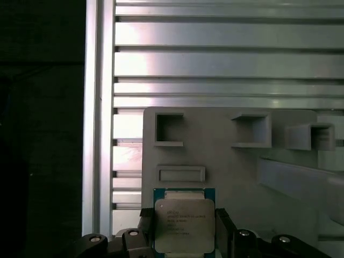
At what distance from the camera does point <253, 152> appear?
Maybe 0.262 metres.
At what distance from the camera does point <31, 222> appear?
Maybe 1.063 metres.
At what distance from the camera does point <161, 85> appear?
Maybe 0.272 metres.
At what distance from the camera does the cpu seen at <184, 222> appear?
Maybe 0.150 metres.
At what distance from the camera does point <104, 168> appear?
Maybe 0.267 metres.
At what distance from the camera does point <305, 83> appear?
Maybe 0.273 metres.
